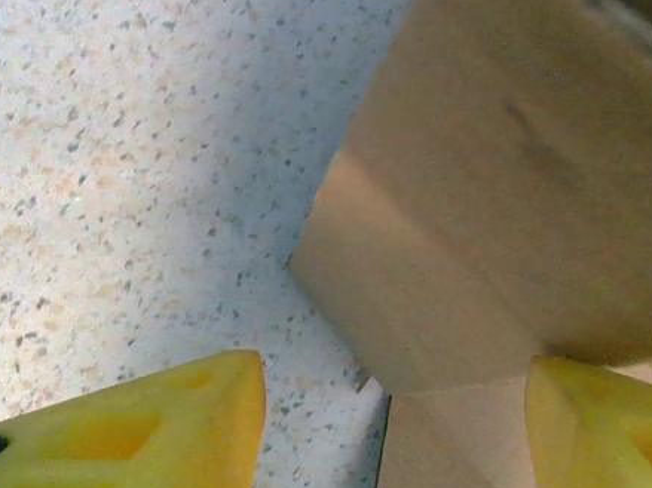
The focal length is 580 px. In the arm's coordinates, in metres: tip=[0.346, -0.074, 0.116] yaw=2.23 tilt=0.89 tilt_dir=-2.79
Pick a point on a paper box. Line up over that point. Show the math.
Paper box: at (611, 175)
Where the gripper would land: (282, 389)
Gap right in the picture ≈ 0.005 m
Gap up in the picture ≈ 0.019 m
Picture right, in the arm's axes = (cos(yaw), sin(yaw)) = (cos(2.23), sin(2.23)) = (-0.612, 0.790)
Picture up, in the arm's axes = (-sin(yaw), cos(yaw)) = (-0.790, -0.612)
Move = gap right · picture right + gap up · picture up = 0.005 · (-0.612, 0.790) + 0.019 · (-0.790, -0.612) = (-0.018, -0.008) m
Goal = tip + move = (0.346, -0.074) + (-0.018, -0.008) = (0.328, -0.082) m
Length of the move = √((-0.018)² + (-0.008)²) = 0.01970 m
Lined up already (within 0.02 m)? 0.01970 < 0.02, so yes
